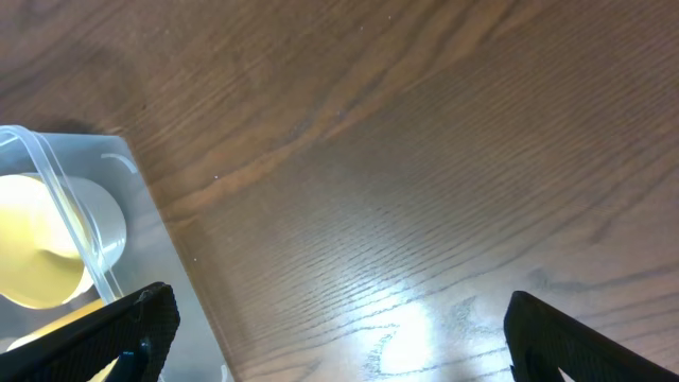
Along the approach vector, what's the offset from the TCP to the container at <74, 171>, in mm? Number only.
164

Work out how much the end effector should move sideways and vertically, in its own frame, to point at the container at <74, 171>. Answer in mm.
left: 196, down: 22

